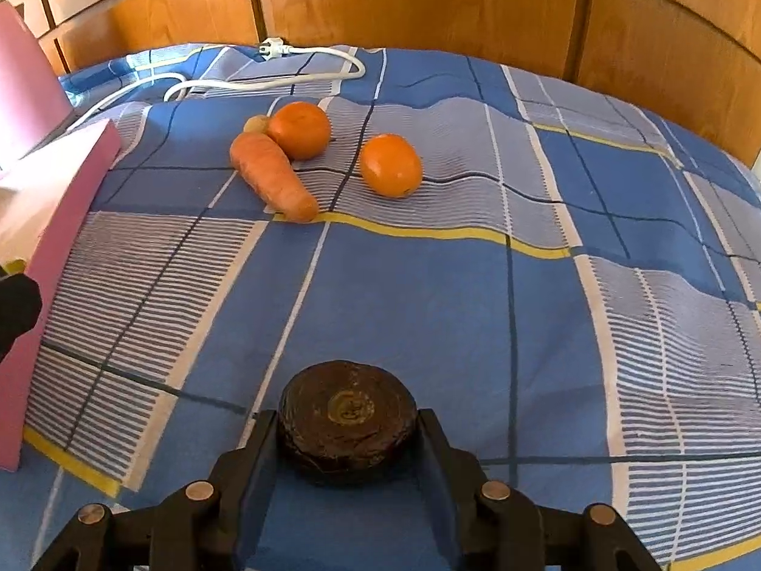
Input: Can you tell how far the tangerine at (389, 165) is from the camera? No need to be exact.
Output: 184 millimeters.
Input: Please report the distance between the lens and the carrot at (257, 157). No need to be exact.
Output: The camera is 199 millimeters from the carrot at (257, 157).
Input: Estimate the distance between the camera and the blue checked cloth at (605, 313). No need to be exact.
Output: Approximately 144 millimeters.
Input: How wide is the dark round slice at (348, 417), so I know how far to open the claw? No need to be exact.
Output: roughly 40 millimeters
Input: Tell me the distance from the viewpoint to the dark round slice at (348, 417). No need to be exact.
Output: Maybe 105 millimeters.
